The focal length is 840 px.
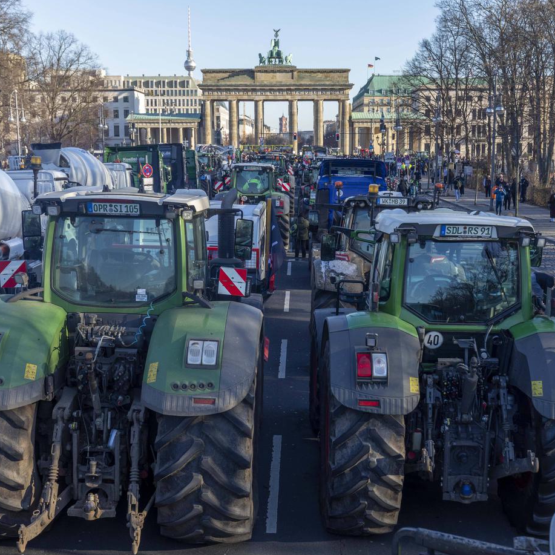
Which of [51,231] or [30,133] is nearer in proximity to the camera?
[51,231]

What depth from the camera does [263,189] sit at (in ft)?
85.6

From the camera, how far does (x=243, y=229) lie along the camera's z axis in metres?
9.95

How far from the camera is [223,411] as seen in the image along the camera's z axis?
5624 millimetres

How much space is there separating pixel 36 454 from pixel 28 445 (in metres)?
0.26

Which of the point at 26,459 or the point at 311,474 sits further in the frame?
the point at 311,474

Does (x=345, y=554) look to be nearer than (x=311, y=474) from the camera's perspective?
Yes

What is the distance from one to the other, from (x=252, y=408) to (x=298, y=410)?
4.19m

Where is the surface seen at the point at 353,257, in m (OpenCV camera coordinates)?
(1.20, -0.31, 13.21)

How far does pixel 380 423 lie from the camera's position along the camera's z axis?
5907mm

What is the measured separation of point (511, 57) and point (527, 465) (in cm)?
4382

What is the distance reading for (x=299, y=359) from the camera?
507 inches

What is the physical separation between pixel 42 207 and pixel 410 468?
11.3 ft

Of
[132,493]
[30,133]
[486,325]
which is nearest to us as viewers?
[132,493]

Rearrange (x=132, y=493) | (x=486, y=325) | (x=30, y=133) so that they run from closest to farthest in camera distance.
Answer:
(x=132, y=493) < (x=486, y=325) < (x=30, y=133)

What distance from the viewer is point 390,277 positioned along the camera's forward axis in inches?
272

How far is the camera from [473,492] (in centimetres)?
605

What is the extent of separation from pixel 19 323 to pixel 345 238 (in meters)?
8.35

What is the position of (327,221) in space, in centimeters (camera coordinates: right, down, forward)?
(129, -144, 2182)

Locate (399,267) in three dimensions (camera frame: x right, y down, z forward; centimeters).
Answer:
(97, -8, 671)

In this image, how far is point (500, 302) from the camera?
669cm

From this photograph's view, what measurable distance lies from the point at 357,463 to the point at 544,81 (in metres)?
43.0

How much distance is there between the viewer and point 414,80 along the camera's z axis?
64.0 m
